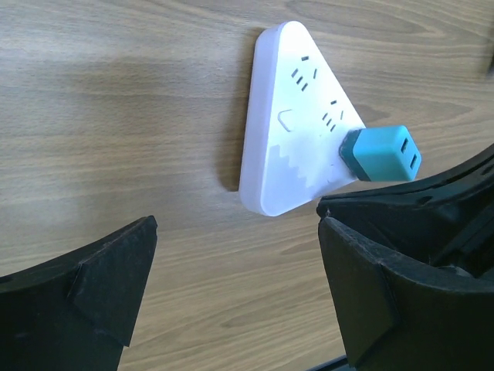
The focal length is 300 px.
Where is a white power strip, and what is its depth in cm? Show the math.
Location: (302, 115)
Endpoints: (295, 206), (314, 42)
Size in pixels = sqrt((314 - 295)^2 + (206 - 42)^2) = 165 px
True size: about 11.7 cm
Distance from the camera = focal length * true size / size in pixels = 300 * 11.7 / 165 = 21.3 cm
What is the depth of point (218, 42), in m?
0.213
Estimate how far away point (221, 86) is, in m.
0.223
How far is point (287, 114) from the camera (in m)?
0.208
